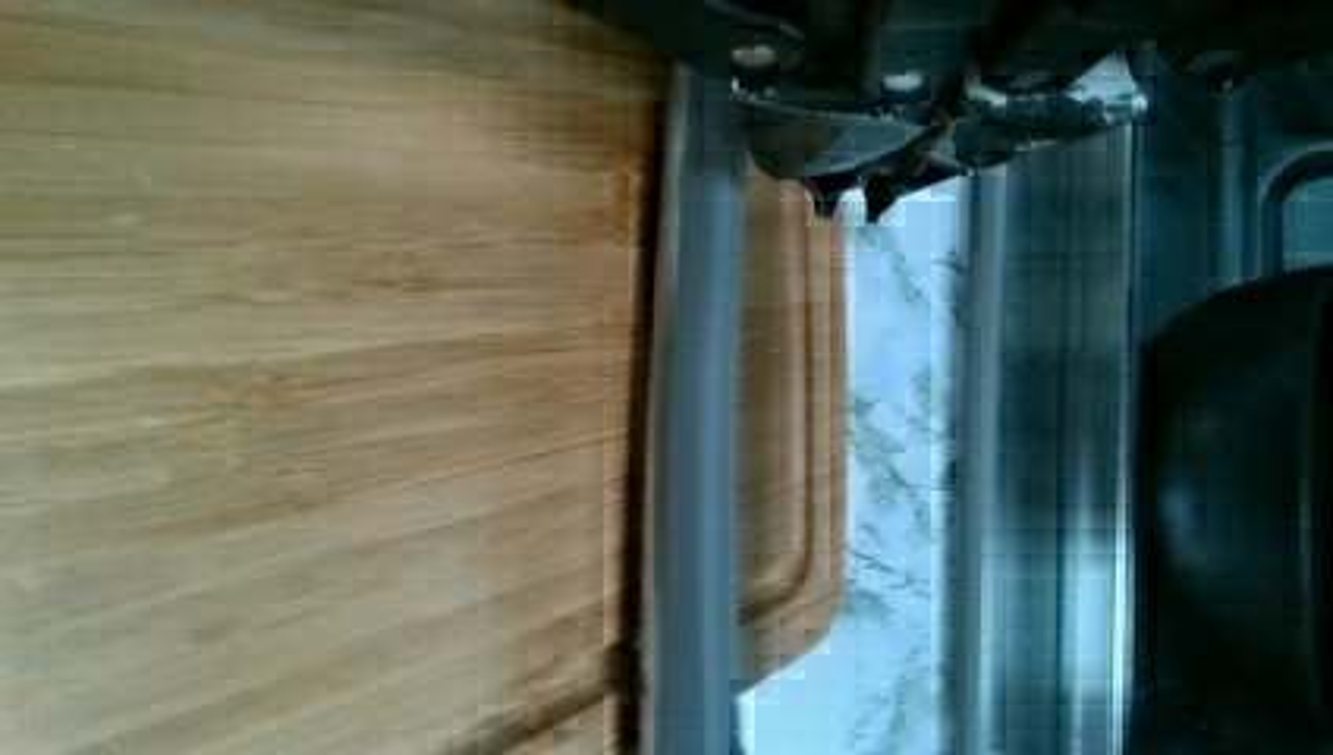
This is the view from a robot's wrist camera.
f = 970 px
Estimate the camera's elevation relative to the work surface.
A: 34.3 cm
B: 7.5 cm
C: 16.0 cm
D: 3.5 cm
C
